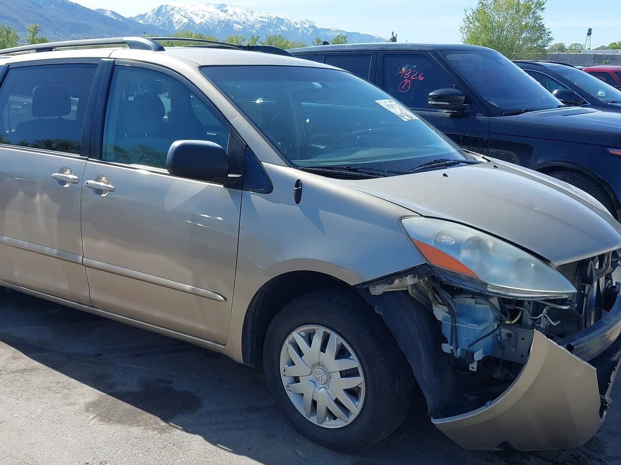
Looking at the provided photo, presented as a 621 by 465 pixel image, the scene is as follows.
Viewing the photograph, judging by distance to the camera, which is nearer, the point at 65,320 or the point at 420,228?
the point at 420,228

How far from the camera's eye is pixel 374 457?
128 inches

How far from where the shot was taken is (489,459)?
3.30 metres

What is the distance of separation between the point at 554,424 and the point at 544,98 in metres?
5.18

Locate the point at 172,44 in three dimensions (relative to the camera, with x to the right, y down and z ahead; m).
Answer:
(-1.14, -1.55, 5.68)

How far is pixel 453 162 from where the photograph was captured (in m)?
3.96

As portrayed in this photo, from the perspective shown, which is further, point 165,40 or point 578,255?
point 165,40

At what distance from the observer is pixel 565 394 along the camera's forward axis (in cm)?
272

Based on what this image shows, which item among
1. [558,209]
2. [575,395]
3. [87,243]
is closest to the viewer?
[575,395]

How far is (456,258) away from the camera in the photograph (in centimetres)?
286

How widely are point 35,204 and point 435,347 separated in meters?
2.69

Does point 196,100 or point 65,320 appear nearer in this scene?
point 196,100

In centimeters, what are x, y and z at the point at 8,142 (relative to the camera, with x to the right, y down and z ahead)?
(-205, -61, 458)

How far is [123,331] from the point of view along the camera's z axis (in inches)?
189

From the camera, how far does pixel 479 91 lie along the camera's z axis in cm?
687

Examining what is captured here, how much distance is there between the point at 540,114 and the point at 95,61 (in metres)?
4.38

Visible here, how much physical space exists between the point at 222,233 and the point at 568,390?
5.66 feet

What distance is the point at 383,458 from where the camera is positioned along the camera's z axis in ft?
10.7

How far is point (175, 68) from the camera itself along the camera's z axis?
12.6 ft

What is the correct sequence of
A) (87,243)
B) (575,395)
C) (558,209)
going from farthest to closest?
(87,243) → (558,209) → (575,395)

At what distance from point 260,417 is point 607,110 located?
691cm

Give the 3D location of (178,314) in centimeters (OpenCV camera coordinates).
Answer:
(-72, 45, 371)

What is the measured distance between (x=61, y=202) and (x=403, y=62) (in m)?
4.31
